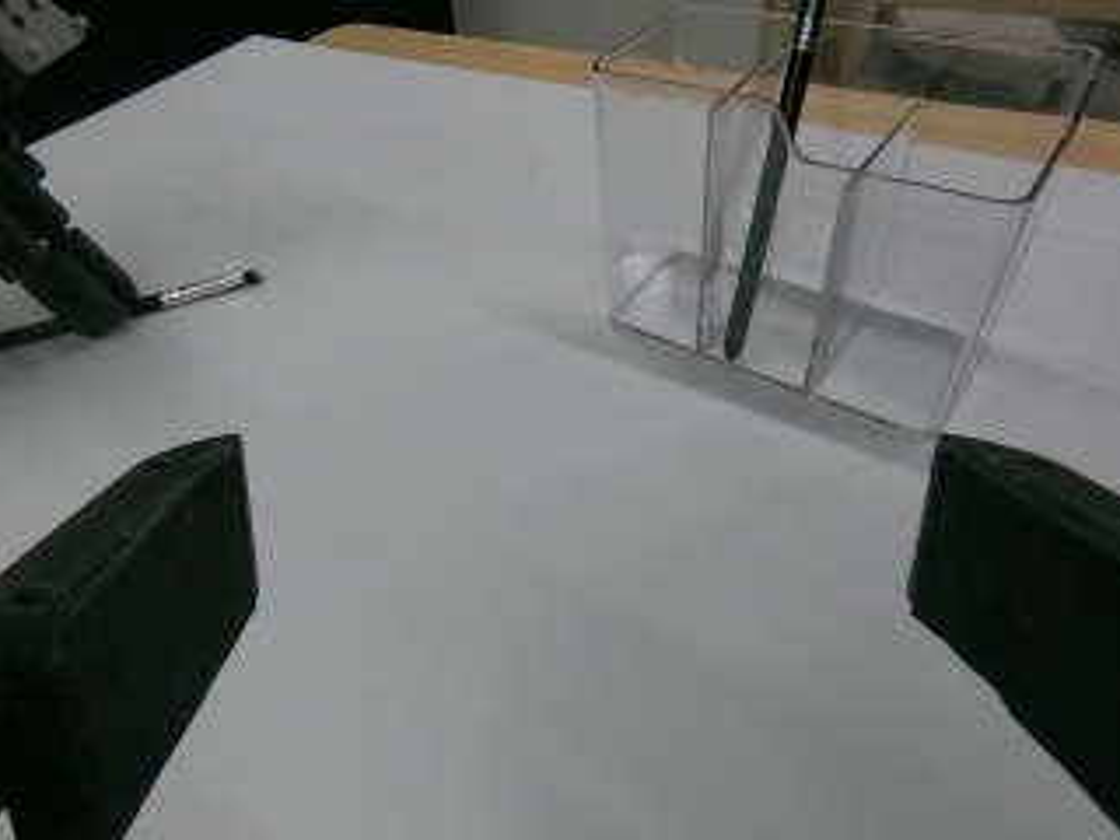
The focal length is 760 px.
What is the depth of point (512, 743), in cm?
19.2
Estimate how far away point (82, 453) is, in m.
0.292
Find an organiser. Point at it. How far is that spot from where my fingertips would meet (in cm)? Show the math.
Where the fingertips would meet: at (572, 463), depth ≈ 11.2 cm
Organiser: at (925, 148), depth ≈ 24.3 cm
Ahead = object depth − fingertip depth = 24.3 − 11.2 = 13.1 cm
Right of the fingertips ≈ 12.4 cm
Down from the fingertips ≈ -9.3 cm
Distance = √(ahead² + right² + down²) = √(13.1² + 12.4² + (-9.3)²) = 20.3 cm
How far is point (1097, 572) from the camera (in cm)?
7.1
